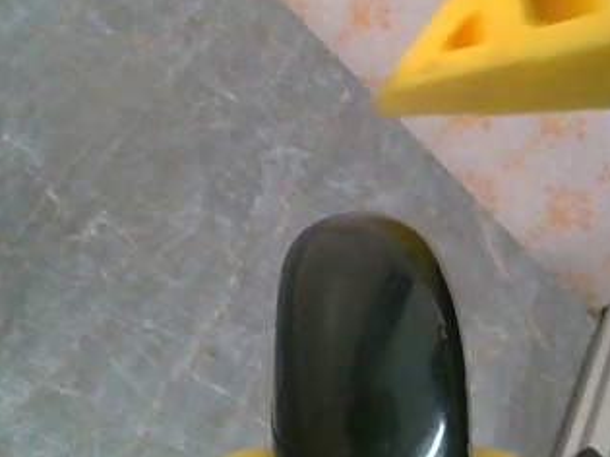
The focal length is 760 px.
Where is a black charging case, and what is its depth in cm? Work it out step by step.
Pixel: (370, 388)
Opposite edges: (272, 433), (467, 424)
Span in pixels = √((467 − 272)² + (433 − 424)²) = 195 px
Actual span ≈ 1.9 cm
Depth = focal length × actual span / span in pixels = 760 × 1.9 / 195 = 7.4 cm
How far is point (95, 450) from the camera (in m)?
0.372
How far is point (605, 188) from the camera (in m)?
0.730
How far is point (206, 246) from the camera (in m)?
0.494
